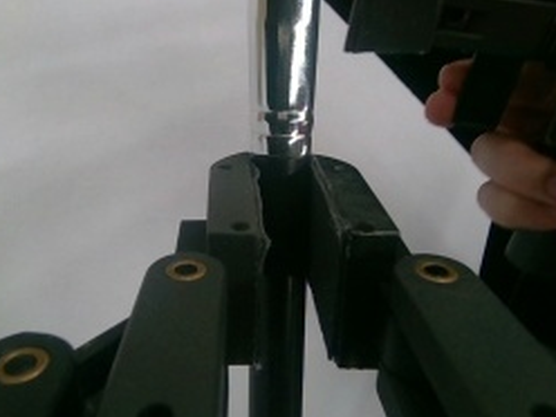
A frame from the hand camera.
Input: Figure out the depth difference between the spot at (x=1, y=285) and the closer spot at (x=272, y=355)
Answer in a sentence.
Output: How much farther the spot at (x=1, y=285) is than the spot at (x=272, y=355) from the camera: 5.9 cm.
Input: More than 13 cm between the camera and the shiny metal ferrule at (x=288, y=34)? True or false?
Output: False.
Input: dist the spot at (x=241, y=61) to the shiny metal ferrule at (x=288, y=34)? Answer in a sentence.
Output: The straight-line distance between the spot at (x=241, y=61) and the shiny metal ferrule at (x=288, y=34) is 24.6 cm.
Input: Tell me which of the spot at (x=32, y=14) and the spot at (x=232, y=384) is more distant from the lens. Answer in a sentence.
Output: For the spot at (x=32, y=14) versus the spot at (x=232, y=384), the deeper object is the spot at (x=32, y=14).
Input: At what distance from the camera does the spot at (x=422, y=39) appear? Answer in a sentence.
Output: Relative to the camera, the spot at (x=422, y=39) sits at a depth of 17.7 cm.
